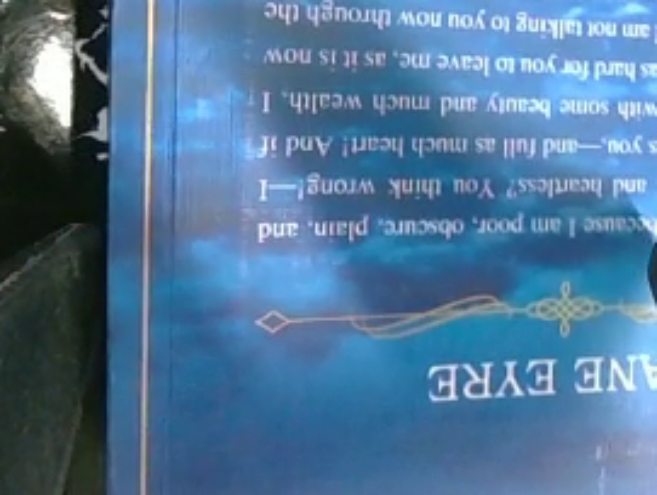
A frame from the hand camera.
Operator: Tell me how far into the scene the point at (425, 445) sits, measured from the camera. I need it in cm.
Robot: 14.5cm
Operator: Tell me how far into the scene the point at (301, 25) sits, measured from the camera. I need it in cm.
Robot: 13.3cm
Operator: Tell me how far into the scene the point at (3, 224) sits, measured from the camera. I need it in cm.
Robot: 15.2cm
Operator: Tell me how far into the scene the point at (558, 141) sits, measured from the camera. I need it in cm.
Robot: 14.5cm
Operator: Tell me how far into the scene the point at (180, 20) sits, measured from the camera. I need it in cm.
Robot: 12.9cm
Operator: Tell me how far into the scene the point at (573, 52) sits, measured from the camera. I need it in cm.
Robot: 14.4cm
